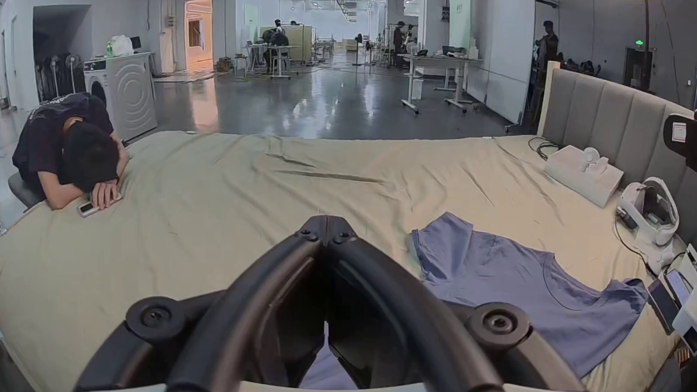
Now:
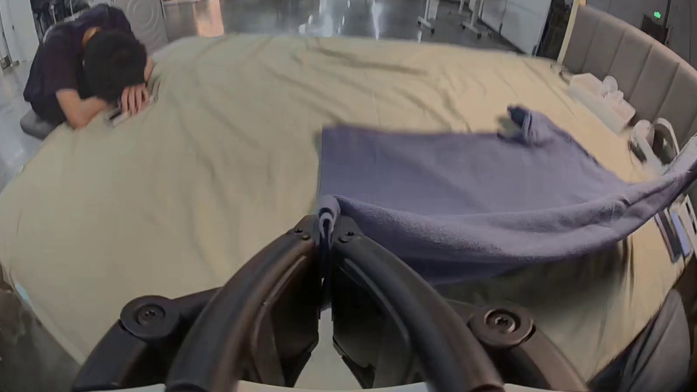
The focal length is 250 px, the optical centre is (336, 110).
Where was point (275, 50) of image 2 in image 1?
[237, 156]
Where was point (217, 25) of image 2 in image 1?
[211, 107]
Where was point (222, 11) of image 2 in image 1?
[216, 93]
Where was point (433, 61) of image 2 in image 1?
[394, 164]
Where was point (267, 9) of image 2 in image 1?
[259, 93]
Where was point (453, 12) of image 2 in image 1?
[439, 88]
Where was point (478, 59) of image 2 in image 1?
[446, 152]
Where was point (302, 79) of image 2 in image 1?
[253, 192]
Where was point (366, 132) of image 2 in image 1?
hidden
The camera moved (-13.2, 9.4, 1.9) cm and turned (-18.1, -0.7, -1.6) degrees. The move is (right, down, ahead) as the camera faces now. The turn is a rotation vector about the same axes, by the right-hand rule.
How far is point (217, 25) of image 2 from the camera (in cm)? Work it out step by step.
In image 1: (211, 107)
Lens distortion: too large to triangulate
Depth by eye ~ 321.2 cm
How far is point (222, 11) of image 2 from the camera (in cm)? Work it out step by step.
In image 1: (216, 93)
Lens distortion: too large to triangulate
Depth by eye ~ 394.0 cm
